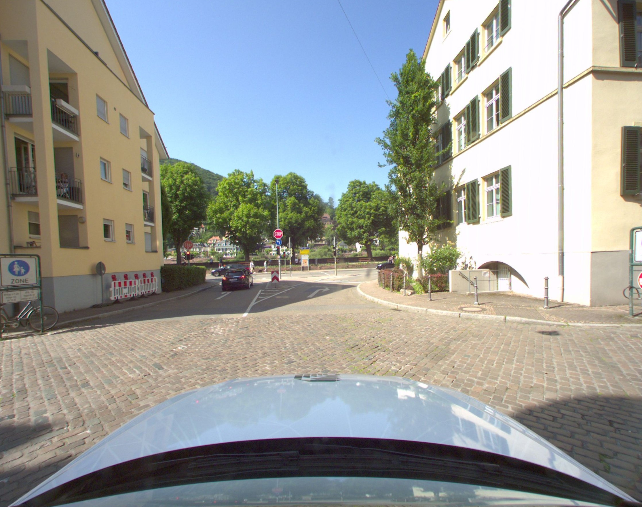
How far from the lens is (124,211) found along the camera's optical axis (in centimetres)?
1413

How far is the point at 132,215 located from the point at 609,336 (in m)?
18.6

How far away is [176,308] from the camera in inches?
446

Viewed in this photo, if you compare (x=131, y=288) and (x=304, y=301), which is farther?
(x=131, y=288)

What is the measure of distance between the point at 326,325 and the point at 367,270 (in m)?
31.6

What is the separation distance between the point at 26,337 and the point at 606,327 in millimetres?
13752

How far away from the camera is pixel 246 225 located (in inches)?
1690

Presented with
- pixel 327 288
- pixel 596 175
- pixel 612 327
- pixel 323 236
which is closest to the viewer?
pixel 612 327

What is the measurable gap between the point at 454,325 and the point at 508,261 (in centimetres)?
576

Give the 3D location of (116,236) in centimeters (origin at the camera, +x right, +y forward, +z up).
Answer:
(-996, 1331, 78)

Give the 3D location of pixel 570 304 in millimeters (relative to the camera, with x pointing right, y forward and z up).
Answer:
(7085, 8116, -1462)

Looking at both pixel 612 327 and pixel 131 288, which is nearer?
pixel 612 327

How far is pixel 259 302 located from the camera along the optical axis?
1206cm

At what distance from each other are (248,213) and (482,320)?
38.3 meters

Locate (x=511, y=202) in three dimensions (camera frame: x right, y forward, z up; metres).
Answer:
(7.03, 10.68, 1.85)

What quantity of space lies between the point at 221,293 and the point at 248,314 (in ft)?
28.2

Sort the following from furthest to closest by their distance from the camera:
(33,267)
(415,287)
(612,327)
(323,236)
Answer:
1. (323,236)
2. (415,287)
3. (33,267)
4. (612,327)

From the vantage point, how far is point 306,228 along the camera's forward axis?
145ft

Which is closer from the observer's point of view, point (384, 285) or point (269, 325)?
point (269, 325)

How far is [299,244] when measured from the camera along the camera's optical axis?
168 ft

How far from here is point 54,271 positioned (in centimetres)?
980

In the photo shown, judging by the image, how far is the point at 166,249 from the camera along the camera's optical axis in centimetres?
2733

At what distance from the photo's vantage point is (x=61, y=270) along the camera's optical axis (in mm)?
10088
